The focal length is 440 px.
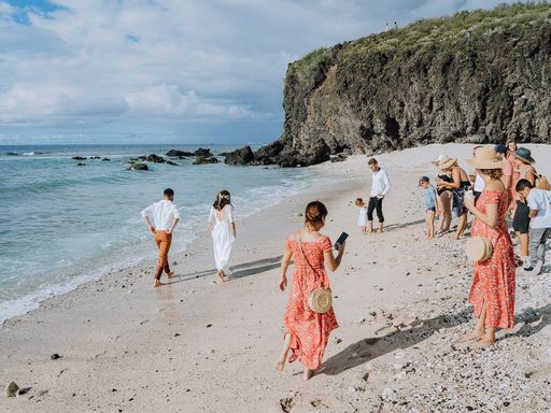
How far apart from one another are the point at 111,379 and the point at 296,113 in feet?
160

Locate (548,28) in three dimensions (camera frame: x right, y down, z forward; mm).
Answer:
(17614, -11520, 29374)

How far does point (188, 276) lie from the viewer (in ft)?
31.3

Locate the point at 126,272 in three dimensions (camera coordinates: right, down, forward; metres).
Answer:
(-3.41, 1.51, 10.00)

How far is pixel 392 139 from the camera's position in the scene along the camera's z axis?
135ft

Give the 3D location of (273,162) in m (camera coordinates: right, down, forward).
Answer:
(-0.22, -5.09, 51.78)

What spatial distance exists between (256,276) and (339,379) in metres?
4.69

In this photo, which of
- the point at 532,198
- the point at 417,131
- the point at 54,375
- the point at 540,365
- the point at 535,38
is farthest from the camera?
the point at 417,131

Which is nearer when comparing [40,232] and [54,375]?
[54,375]

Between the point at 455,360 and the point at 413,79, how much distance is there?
36.0 metres

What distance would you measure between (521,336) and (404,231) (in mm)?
6716

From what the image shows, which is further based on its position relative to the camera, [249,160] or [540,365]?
[249,160]

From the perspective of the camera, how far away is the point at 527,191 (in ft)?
24.0

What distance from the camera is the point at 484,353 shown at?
477cm

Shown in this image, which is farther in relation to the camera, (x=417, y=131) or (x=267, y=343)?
(x=417, y=131)

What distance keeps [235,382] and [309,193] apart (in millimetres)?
19154

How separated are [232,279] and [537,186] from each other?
19.1ft

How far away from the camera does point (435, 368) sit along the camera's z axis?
4.61 m

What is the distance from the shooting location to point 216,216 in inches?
363

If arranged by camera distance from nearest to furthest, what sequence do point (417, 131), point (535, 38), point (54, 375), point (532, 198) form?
point (54, 375) → point (532, 198) → point (535, 38) → point (417, 131)

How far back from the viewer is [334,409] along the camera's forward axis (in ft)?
13.7

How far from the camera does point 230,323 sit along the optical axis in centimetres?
672

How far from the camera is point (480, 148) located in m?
5.35
